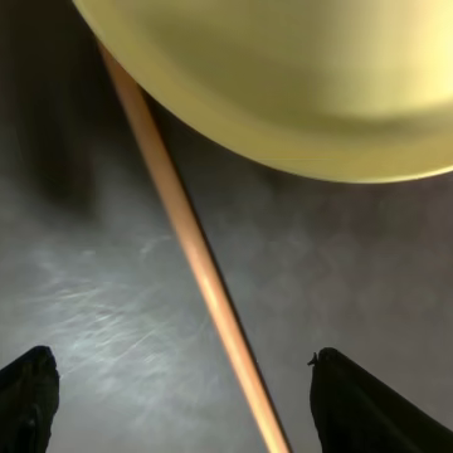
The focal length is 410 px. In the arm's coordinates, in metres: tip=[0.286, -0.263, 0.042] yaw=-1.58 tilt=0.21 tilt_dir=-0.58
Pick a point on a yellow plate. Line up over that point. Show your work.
Yellow plate: pixel (350, 89)
Going straight down, the gripper lands at: (160, 288)
Offset right in the picture: about 0.057 m
Offset up in the picture: about 0.066 m
Picture right, in the arm's axes = (cos(yaw), sin(yaw)) = (cos(-1.58), sin(-1.58)) = (-0.009, -1.000)
Picture up, in the arm's axes = (-sin(yaw), cos(yaw)) = (1.000, -0.009)
Move = offset right * picture right + offset up * picture up = 0.057 * (-0.009, -1.000) + 0.066 * (1.000, -0.009) = (0.065, -0.058) m
Target = tip + move = (0.286, -0.263) + (0.065, -0.058) = (0.351, -0.321) m
Distance to move = sqrt(0.065^2 + (-0.058)^2) = 0.087 m
Already lined up (within 0.02 m)? 0.087 >= 0.02, so no
